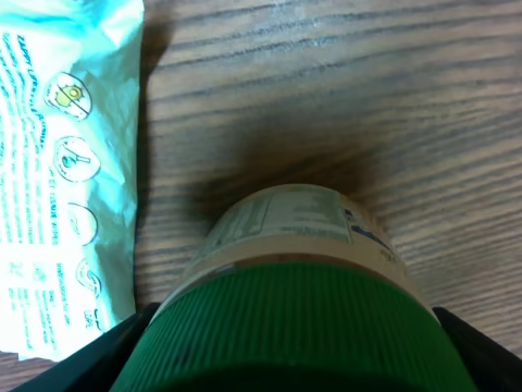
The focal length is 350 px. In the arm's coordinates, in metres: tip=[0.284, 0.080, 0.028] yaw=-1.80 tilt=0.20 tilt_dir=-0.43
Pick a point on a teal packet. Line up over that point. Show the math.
Teal packet: pixel (47, 53)
Spot straight below the gripper: (295, 266)
Error right in the picture ≈ -0.061 m
Error up in the picture ≈ 0.070 m
Picture right, in the arm's axes = (cos(yaw), sin(yaw)) = (cos(-1.80), sin(-1.80)) = (-0.227, -0.974)
Picture up, in the arm's axes = (-sin(yaw), cos(yaw)) = (0.974, -0.227)
Move = error right · picture right + error up · picture up = -0.061 · (-0.227, -0.974) + 0.070 · (0.974, -0.227) = (0.082, 0.044) m
Goal = tip + move = (0.284, 0.080) + (0.082, 0.044) = (0.366, 0.124) m
Distance to move = √(0.082² + 0.044²) = 0.093 m
Lined up before moving (within 0.02 m)? 0.093 ≥ 0.02, so no
